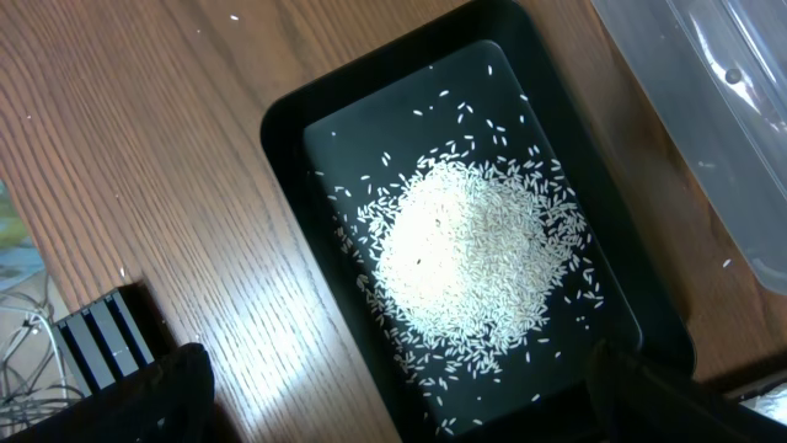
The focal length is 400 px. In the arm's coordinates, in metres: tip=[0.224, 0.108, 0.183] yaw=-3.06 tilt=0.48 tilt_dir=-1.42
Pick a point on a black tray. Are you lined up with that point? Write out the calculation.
Black tray: at (342, 121)
Where the gripper would land: (404, 275)
Gap right in the picture ≈ -0.046 m
Gap up in the picture ≈ 0.110 m
Picture right, in the arm's axes = (cos(yaw), sin(yaw)) = (cos(-3.06), sin(-3.06)) = (-0.997, -0.082)
Picture up, in the arm's axes = (-sin(yaw), cos(yaw)) = (0.082, -0.997)
Move = gap right × picture right + gap up × picture up = -0.046 × (-0.997, -0.082) + 0.110 × (0.082, -0.997) = (0.055, -0.106) m
Target = tip + move = (0.224, 0.108) + (0.055, -0.106) = (0.279, 0.002) m
Length of the move = √(0.055² + (-0.106)²) = 0.119 m
Lined up (within 0.02 m)? 0.119 ≥ 0.02, so no
